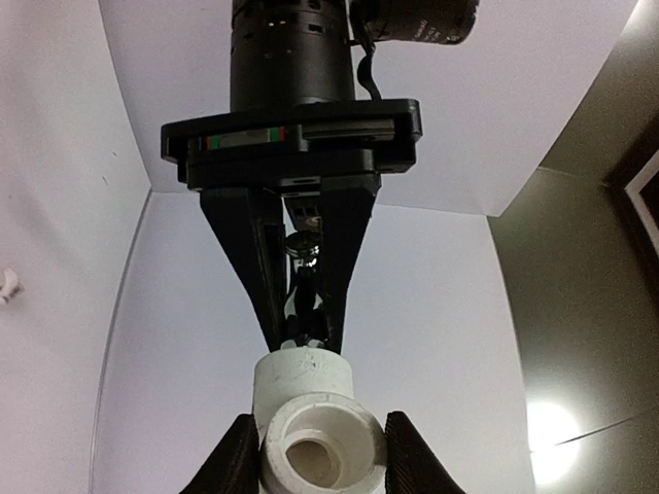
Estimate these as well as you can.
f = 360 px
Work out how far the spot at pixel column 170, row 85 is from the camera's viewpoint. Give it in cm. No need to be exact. about 59 centimeters
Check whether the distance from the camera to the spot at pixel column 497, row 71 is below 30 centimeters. nope
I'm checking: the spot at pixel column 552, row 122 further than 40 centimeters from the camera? yep
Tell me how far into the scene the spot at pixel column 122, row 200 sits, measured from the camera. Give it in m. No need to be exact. about 0.65 meters
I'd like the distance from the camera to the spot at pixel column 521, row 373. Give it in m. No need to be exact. about 0.72 meters
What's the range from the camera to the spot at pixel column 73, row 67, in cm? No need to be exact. about 40 centimeters
